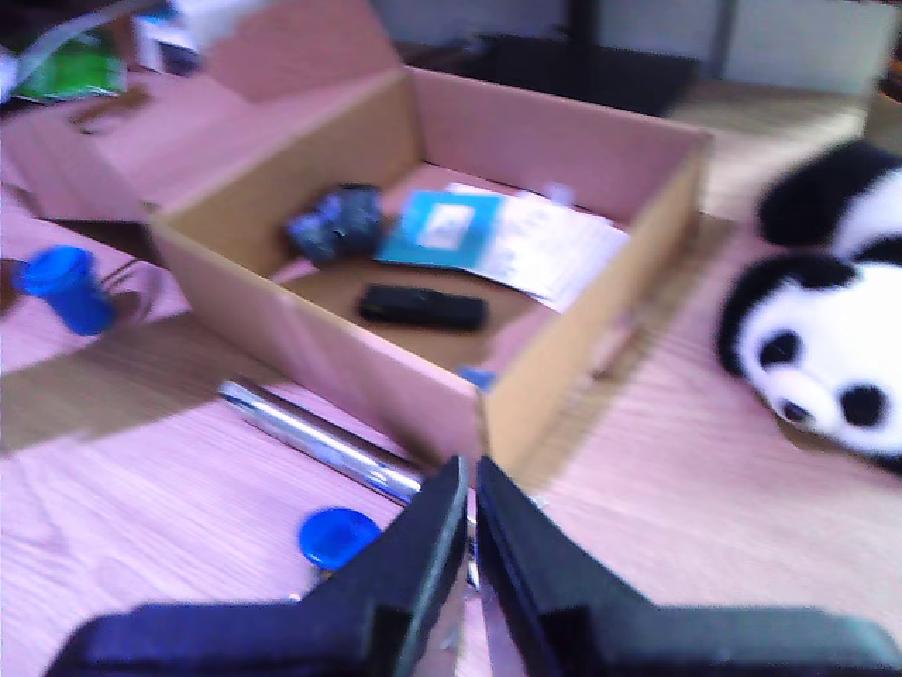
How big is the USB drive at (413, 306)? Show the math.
Actual span ≈ 7.1 cm
Endpoints: (358, 300), (487, 316)
Span in pixels = √((487 − 358)² + (316 − 300)²) = 130 px
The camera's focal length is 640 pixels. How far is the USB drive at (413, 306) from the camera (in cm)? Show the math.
Distance = focal length × actual span ÷ span in pixels = 640 × 7.1 ÷ 130 = 35.0 cm
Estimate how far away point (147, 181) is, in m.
0.474
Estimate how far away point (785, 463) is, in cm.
26.5
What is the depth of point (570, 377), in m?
0.283
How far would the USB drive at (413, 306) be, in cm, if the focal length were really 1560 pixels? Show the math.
Distance = focal length × actual span ÷ span in pixels = 1560 × 7.1 ÷ 130 = 85.2 cm
